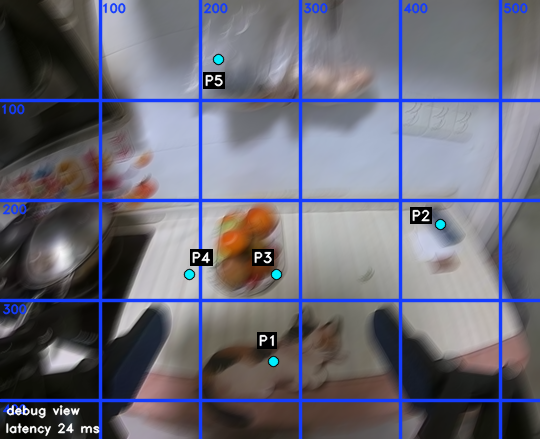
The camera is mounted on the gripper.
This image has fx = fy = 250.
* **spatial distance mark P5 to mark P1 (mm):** 544
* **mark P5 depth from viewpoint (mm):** 369
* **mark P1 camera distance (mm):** 419
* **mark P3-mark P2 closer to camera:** mark P3
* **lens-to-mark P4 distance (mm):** 589
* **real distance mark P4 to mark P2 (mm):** 718
